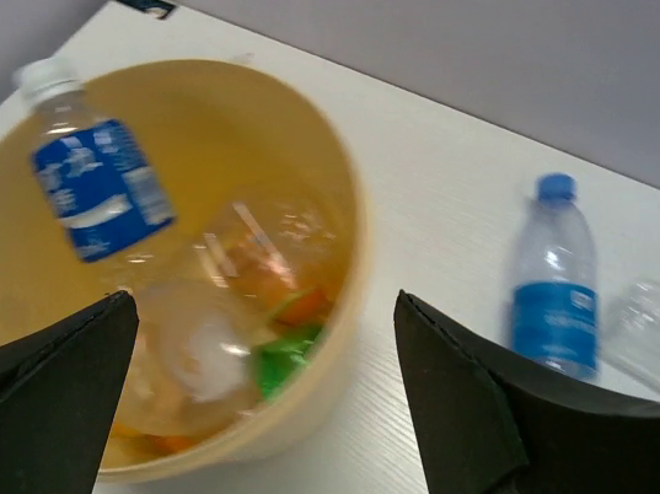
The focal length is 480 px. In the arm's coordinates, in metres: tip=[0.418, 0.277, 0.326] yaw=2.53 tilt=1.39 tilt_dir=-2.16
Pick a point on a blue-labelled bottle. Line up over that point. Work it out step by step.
Blue-labelled bottle: at (553, 306)
Spot straight below the gripper: (334, 436)
Gap right in the image ≈ 0.179 m
Gap up in the image ≈ 0.083 m
Image right, in the arm's axes = (cos(yaw), sin(yaw)) = (cos(2.53), sin(2.53)) = (-0.819, 0.574)
Image up, in the arm's axes = (-sin(yaw), cos(yaw)) = (-0.574, -0.819)
Move = gap right × image right + gap up × image up = 0.179 × (-0.819, 0.574) + 0.083 × (-0.574, -0.819) = (-0.194, 0.035) m
Goal = tip + move = (0.418, 0.277) + (-0.194, 0.035) = (0.224, 0.312) m
Distance to move = √((-0.194)² + 0.035²) = 0.197 m
Lined up already (within 0.02 m)? 0.197 ≥ 0.02, so no
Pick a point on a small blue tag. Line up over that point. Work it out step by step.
Small blue tag: at (101, 186)
Spot straight below the gripper: (334, 436)
Gap right in the image ≈ -0.107 m
Gap up in the image ≈ 0.101 m
Image right, in the arm's axes = (cos(yaw), sin(yaw)) = (cos(2.53), sin(2.53)) = (-0.819, 0.574)
Image up, in the arm's axes = (-sin(yaw), cos(yaw)) = (-0.574, -0.819)
Move = gap right × image right + gap up × image up = -0.107 × (-0.819, 0.574) + 0.101 × (-0.574, -0.819) = (0.030, -0.144) m
Goal = tip + move = (0.418, 0.277) + (0.030, -0.144) = (0.448, 0.133) m
Distance to move = √(0.030² + (-0.144)²) = 0.147 m
Lined up already (within 0.02 m)? 0.147 ≥ 0.02, so no
